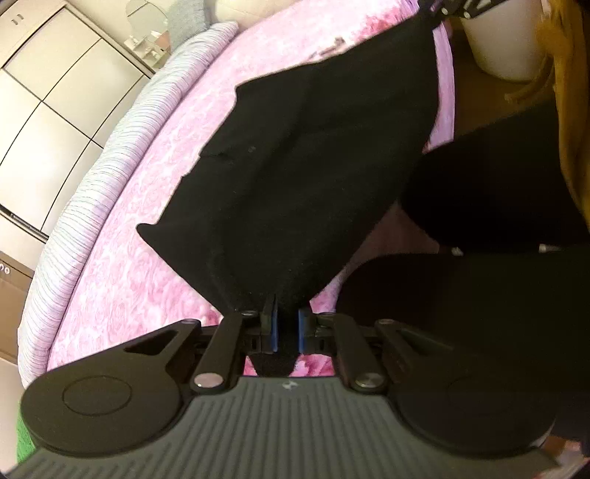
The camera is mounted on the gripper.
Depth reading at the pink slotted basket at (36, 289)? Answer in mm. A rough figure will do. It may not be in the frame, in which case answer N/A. N/A
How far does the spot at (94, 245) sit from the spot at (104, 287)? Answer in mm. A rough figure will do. 342mm
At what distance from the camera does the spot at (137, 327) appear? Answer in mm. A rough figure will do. 369mm
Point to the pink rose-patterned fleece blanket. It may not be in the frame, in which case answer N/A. (148, 280)
